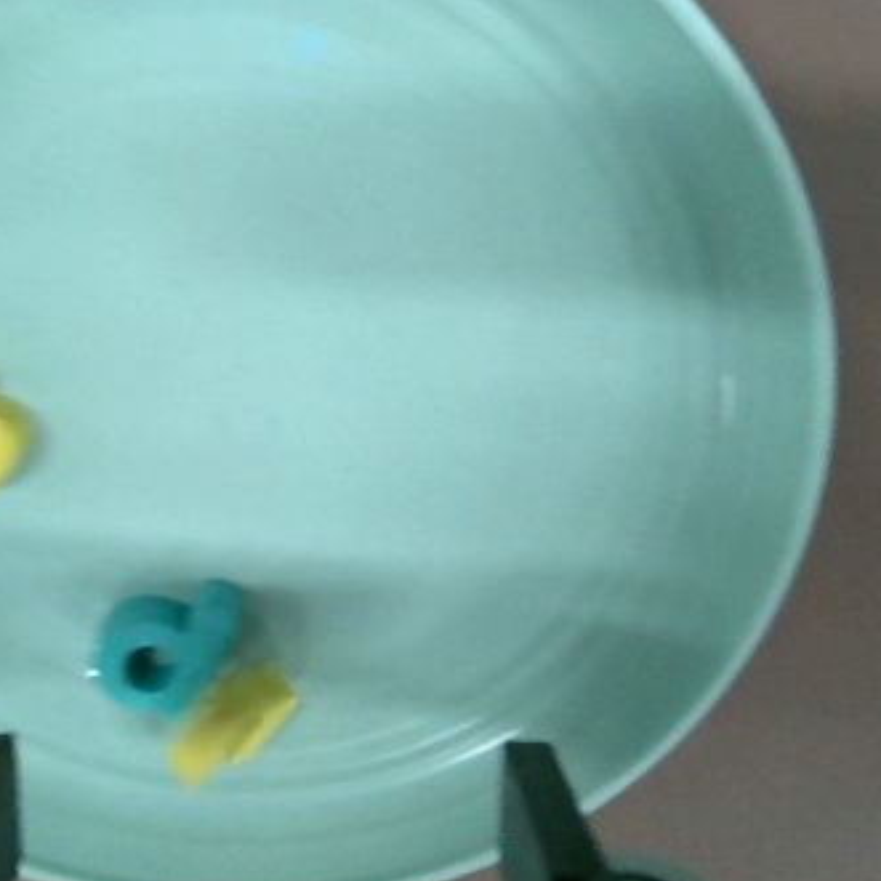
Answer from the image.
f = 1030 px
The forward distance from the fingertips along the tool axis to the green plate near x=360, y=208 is 0.018 m.
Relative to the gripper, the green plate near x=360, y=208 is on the right.
